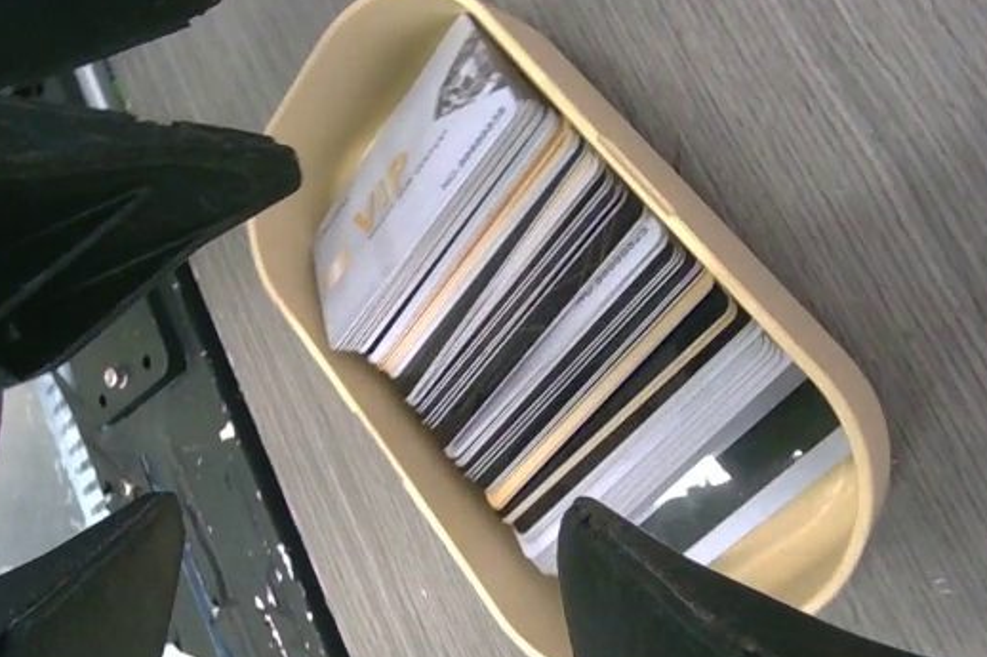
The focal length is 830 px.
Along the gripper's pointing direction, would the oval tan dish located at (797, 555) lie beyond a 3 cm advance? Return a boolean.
False

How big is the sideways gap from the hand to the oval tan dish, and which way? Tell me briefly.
9.9 cm to the right.

